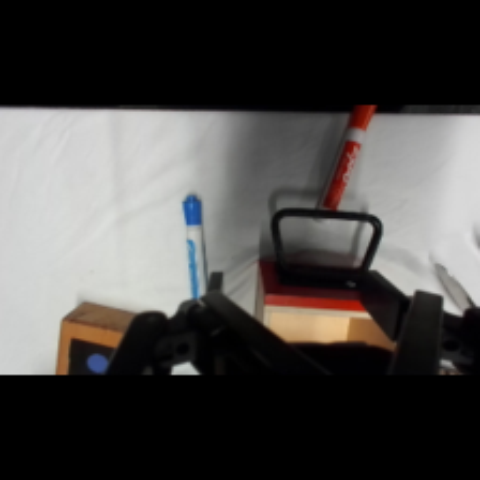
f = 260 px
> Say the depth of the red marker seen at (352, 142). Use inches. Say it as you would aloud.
Ten inches
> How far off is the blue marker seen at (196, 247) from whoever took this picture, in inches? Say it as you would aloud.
Eleven inches
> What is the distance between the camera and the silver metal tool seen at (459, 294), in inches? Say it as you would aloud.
Eleven inches
